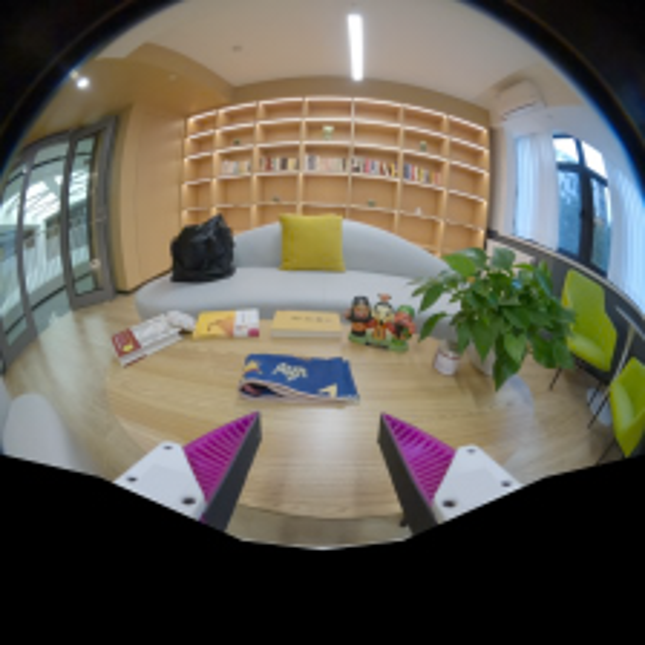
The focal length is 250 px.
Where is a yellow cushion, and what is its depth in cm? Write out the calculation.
Pixel: (309, 243)
Endpoints: (284, 244), (342, 241)
Apparent span = sqrt((342 - 284)^2 + (244 - 241)^2) = 58 px
Real span: about 36.3 cm
Depth = focal length * real span / apparent span = 250 * 36.3 / 58 = 156.5 cm
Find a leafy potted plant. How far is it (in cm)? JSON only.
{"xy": [508, 309], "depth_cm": 41.7}
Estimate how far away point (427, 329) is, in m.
0.631
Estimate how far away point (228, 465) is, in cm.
9.1
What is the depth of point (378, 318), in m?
0.684
